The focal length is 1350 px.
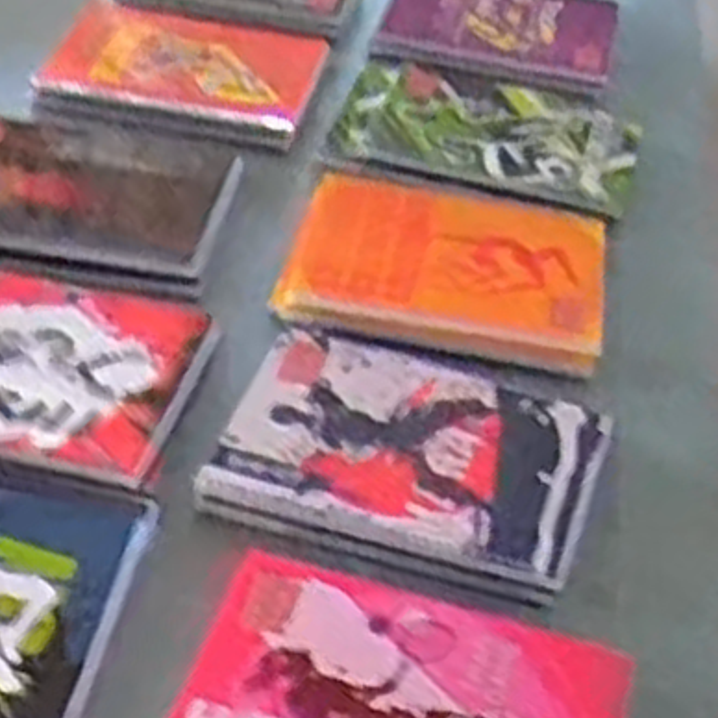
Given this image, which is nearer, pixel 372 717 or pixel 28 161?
pixel 372 717

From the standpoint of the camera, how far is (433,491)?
72.6 cm

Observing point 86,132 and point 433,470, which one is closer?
point 433,470

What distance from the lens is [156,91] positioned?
1.034 m

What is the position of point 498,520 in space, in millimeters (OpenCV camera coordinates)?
(75, 86, 714)

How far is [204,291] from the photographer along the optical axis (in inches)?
33.61

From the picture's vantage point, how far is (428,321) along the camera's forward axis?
2.802 feet

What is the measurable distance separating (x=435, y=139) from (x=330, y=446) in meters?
0.368

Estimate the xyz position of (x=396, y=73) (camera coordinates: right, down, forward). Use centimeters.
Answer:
(3.1, -23.3, 113.3)

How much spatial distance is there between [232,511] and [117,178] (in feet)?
1.029

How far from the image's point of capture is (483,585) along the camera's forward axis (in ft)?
2.280

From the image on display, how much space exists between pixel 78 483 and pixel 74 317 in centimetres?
14.1

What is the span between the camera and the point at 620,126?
1103 millimetres

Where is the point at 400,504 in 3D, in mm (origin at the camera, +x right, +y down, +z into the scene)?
(22, 78, 717)

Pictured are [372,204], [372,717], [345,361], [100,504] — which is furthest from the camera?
[372,204]

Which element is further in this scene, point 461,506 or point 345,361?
point 345,361

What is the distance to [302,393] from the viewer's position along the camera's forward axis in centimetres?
78.2

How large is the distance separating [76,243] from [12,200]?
63 mm

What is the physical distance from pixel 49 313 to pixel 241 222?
0.180 metres

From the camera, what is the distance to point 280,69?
1.084 meters

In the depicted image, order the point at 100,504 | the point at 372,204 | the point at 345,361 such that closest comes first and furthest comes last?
the point at 100,504
the point at 345,361
the point at 372,204

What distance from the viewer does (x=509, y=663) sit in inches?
25.03

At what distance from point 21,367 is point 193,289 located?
5.07 inches
